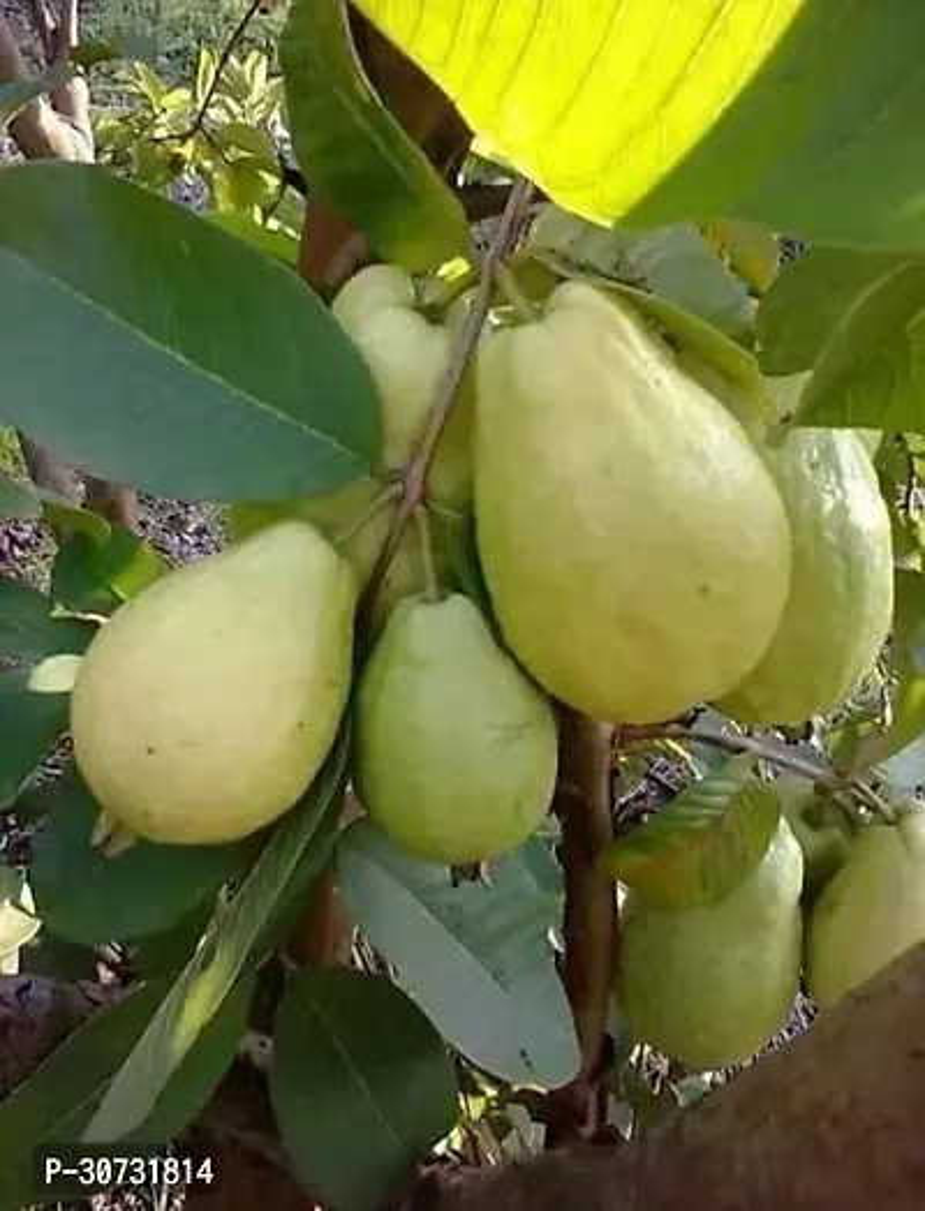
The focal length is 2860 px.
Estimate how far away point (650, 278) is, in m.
0.697
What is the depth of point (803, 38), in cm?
48.1
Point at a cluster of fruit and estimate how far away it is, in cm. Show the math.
Location: (579, 606)
Edge pixels: (72, 703), (891, 551)
Span in pixels = sqrt((891 - 72)^2 + (703 - 551)^2) = 833 px
Real span: about 18.7 cm
Distance = focal length * real span / span in pixels = 2860 * 18.7 / 833 = 64.2 cm
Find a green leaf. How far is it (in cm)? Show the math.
Location: (223, 955)
Edge pixels: (102, 1140), (348, 729)
Span in pixels = sqrt((348 - 102)^2 + (1140 - 729)^2) = 479 px
Real span: about 11.0 cm
Distance = focal length * real span / span in pixels = 2860 * 11.0 / 479 = 65.7 cm
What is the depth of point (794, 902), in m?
0.838
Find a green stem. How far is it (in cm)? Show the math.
Location: (768, 756)
Edge pixels: (620, 729), (889, 805)
Span in pixels = sqrt((889 - 620)^2 + (805 - 729)^2) = 280 px
Real span: about 8.6 cm
Distance = focal length * real span / span in pixels = 2860 * 8.6 / 280 = 87.8 cm
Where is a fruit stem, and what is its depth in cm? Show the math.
Location: (452, 387)
Edge pixels: (364, 627), (526, 179)
Span in pixels = sqrt((526 - 364)^2 + (627 - 179)^2) = 476 px
Real span: about 11.1 cm
Distance = focal length * real span / span in pixels = 2860 * 11.1 / 476 = 66.7 cm
